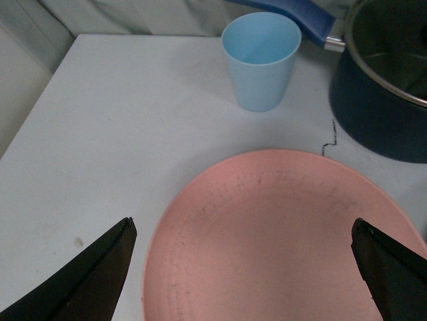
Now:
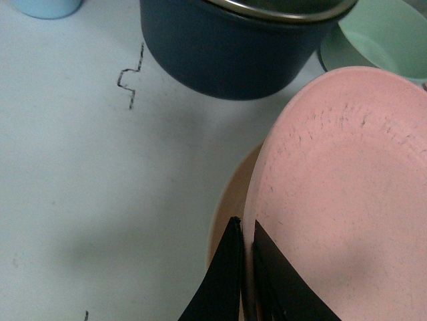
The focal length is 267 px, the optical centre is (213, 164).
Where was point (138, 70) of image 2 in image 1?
[335, 144]
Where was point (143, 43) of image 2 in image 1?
[334, 119]
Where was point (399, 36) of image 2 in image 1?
out of view
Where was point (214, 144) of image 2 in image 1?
[415, 205]
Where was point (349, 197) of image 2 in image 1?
out of view
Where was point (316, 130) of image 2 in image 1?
out of view
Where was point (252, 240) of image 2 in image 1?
on the gripper
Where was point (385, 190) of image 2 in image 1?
out of view
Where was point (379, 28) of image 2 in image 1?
out of view
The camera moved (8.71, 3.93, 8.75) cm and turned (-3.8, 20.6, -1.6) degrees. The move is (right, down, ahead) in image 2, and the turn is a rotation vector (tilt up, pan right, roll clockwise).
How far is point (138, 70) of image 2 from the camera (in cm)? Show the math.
Match in image 1: (335, 144)
Lens distortion: small
Without the rotation = (335, 144) rotated by (3.8, -20.6, 1.6) degrees = (233, 130)
Shift in x = 233 - 138 = 95 px
Pixels from centre = 233 - 213 = 20 px
Depth = (focal length * move right - pixels from centre * move ahead) / shift = (267 * 8.71 - 20 * 8.75) / 95 = (2325.57 - 175) / 95 = 2150.57 / 95 = 22.6 cm
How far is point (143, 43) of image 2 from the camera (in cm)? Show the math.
Match in image 1: (334, 119)
Lens distortion: small
Without the rotation = (334, 119) rotated by (3.8, -20.6, 1.6) degrees = (233, 107)
Shift in x = 233 - 143 = 90 px
Pixels from centre = 233 - 213 = 20 px
Depth = (focal length * move right - pixels from centre * move ahead) / shift = (267 * 8.71 - 20 * 8.75) / 90 = (2325.57 - 175) / 90 = 2150.57 / 90 = 23.9 cm
